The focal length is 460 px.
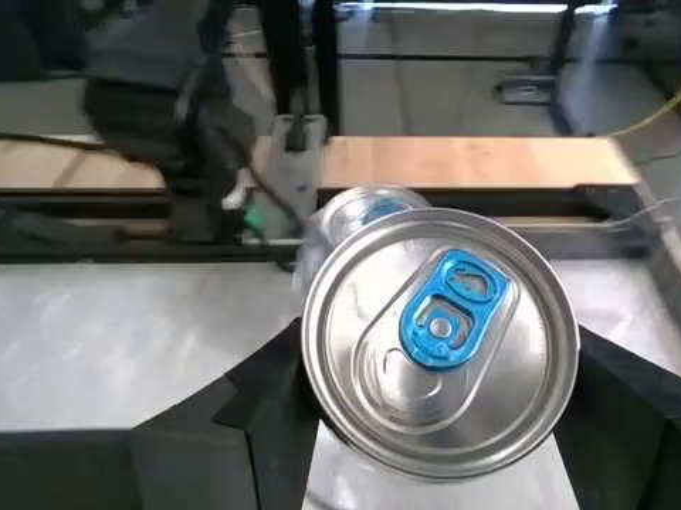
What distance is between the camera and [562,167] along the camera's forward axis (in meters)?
0.458

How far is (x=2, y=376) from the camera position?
33.6cm

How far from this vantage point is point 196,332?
35.1 centimetres

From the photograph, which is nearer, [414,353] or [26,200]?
[414,353]

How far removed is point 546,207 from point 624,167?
0.128 metres

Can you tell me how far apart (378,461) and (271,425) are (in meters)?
0.021

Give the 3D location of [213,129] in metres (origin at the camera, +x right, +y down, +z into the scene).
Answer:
(-0.080, -0.080, 0.305)

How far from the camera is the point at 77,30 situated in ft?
7.716

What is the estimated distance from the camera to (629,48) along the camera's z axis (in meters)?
2.679

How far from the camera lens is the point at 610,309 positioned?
33.8cm

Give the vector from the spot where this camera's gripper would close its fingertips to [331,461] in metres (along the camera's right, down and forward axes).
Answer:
(-0.027, 0.106, 0.171)

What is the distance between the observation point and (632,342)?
0.317m

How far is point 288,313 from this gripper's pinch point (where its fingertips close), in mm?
258

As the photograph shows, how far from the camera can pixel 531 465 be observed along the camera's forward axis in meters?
0.266

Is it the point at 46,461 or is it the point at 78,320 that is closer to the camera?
the point at 46,461

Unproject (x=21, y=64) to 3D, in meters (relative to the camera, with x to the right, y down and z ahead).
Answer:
(-1.515, -0.913, 2.363)

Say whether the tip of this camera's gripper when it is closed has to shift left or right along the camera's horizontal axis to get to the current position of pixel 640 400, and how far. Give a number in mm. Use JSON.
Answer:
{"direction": "right", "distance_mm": 20}

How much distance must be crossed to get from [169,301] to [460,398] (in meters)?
0.328

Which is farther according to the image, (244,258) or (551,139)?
(551,139)

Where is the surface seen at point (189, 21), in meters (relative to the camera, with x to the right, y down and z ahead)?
(-0.095, -0.148, 0.302)

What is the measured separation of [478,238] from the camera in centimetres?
9.5

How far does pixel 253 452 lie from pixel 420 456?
0.100ft

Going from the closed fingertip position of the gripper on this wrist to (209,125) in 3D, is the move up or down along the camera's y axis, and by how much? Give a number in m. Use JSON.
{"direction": "up", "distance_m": 0.101}

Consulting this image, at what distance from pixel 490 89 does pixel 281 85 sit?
218.3 cm

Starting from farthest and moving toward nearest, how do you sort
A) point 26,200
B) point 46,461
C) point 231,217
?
point 26,200
point 231,217
point 46,461

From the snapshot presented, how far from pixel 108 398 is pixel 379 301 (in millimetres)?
290

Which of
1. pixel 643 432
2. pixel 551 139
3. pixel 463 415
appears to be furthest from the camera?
pixel 551 139
